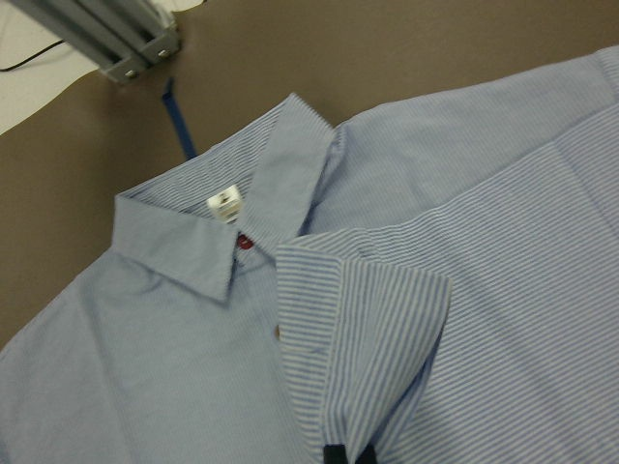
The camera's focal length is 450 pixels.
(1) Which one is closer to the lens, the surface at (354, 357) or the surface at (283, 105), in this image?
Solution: surface at (354, 357)
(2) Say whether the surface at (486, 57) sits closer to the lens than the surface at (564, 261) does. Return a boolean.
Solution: False
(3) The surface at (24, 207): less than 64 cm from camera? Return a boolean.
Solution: True
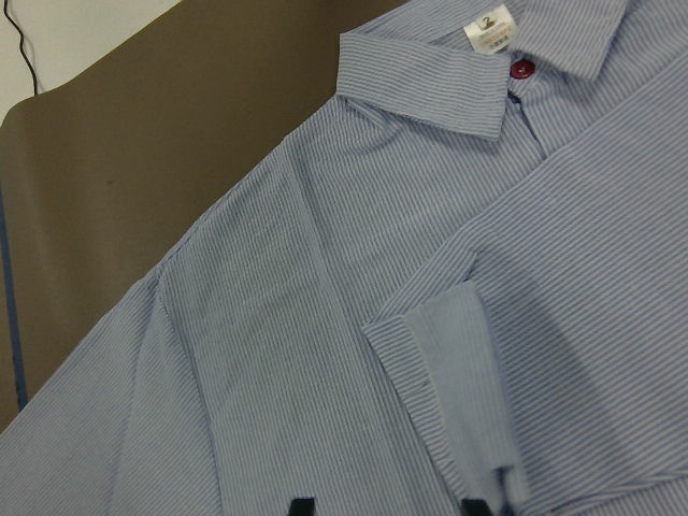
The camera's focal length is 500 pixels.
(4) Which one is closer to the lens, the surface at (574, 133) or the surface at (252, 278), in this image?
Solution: surface at (574, 133)
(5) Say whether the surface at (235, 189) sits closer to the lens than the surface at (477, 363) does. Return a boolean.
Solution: False
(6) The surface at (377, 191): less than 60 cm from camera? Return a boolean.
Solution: True
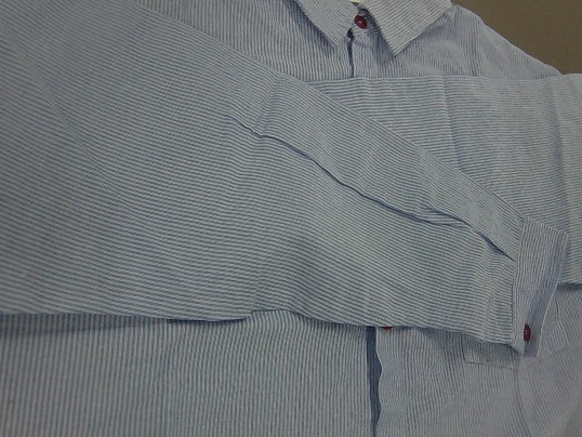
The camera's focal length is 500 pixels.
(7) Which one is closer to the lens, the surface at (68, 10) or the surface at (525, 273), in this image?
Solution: surface at (68, 10)
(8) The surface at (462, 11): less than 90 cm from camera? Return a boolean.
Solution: True
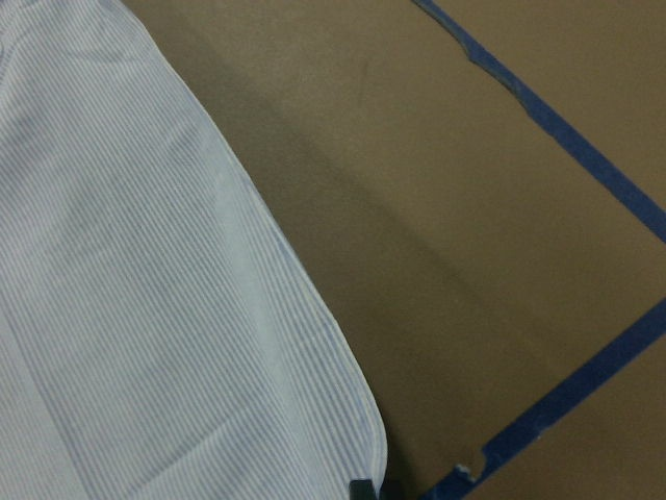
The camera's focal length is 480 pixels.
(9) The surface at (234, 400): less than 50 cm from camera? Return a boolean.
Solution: True
